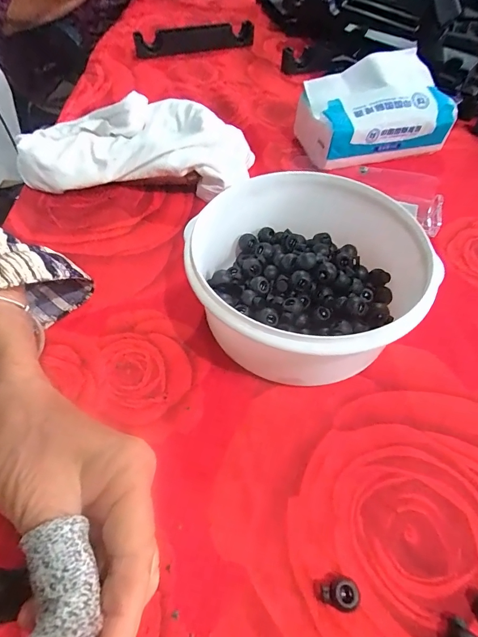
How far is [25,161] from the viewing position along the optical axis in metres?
0.37

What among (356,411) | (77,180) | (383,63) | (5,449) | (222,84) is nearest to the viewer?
(5,449)

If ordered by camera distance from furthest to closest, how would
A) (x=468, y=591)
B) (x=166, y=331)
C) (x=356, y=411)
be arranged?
(x=166, y=331) > (x=356, y=411) > (x=468, y=591)

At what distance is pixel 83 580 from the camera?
0.14 meters

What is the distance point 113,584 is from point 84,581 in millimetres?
12

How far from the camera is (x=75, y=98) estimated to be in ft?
1.66

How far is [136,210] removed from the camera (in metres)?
0.38

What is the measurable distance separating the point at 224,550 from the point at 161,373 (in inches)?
4.86

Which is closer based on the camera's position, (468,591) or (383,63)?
(468,591)

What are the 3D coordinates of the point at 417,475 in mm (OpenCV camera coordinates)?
(111, 99, 229)

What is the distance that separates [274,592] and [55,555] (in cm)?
12.1

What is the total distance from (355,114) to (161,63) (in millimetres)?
351

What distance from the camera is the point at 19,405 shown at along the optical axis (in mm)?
169

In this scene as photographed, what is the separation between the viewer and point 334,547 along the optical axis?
0.686 feet

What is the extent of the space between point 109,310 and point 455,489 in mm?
276

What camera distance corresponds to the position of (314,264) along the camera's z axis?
28.1 centimetres

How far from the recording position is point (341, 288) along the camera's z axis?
283 millimetres

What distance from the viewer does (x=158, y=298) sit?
319 mm

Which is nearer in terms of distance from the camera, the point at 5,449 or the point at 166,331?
the point at 5,449

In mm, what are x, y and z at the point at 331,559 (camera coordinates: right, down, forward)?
(52, 136, 206)

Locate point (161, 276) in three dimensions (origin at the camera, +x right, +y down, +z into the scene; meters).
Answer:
(-0.069, -0.038, 0.338)

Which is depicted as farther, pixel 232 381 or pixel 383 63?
pixel 383 63

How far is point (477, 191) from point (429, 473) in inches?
13.08
